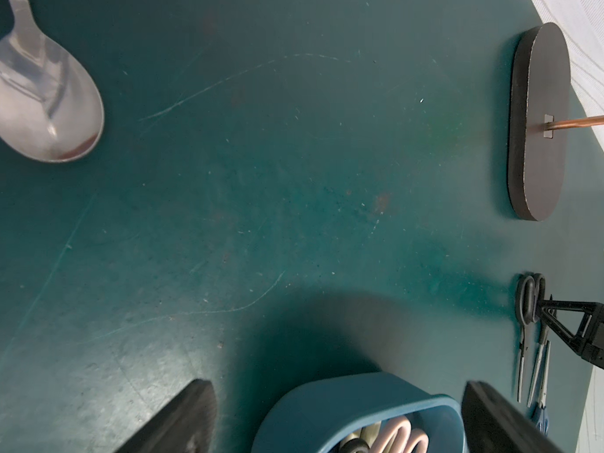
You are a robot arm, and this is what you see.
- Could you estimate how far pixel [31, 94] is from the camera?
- 126 millimetres
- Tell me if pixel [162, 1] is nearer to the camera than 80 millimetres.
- no
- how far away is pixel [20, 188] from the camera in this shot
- 143 millimetres
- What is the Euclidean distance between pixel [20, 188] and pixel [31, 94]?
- 40 millimetres
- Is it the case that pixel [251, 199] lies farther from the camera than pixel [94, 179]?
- yes
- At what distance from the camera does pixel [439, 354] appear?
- 287 millimetres
